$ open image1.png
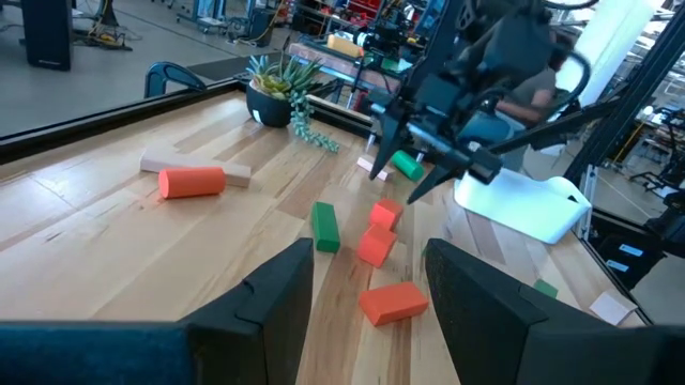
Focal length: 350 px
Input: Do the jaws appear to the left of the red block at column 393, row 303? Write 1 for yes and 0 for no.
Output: 1
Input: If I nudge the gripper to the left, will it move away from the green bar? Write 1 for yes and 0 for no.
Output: 0
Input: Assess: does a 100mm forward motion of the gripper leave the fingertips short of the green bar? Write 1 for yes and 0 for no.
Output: 1
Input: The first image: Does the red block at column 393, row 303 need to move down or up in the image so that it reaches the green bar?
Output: up
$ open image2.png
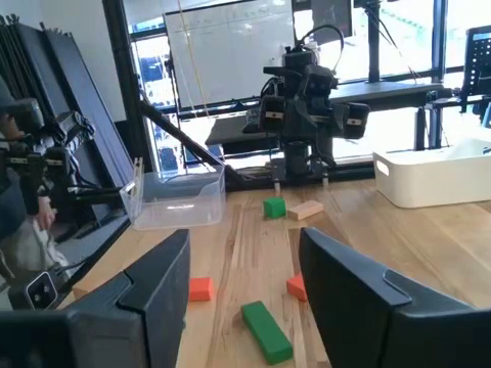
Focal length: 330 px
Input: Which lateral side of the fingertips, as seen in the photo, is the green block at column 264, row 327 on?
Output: right
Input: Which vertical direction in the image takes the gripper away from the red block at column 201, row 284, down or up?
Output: up
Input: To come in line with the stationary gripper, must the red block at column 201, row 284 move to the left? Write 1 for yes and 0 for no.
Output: 0
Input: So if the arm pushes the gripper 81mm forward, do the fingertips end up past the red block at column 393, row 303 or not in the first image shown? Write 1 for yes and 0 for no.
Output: 0
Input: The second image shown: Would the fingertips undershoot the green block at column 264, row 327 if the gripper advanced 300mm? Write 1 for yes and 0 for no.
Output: 0
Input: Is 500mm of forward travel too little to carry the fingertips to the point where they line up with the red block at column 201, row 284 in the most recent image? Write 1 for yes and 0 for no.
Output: 0
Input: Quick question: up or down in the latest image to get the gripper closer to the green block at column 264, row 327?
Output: down
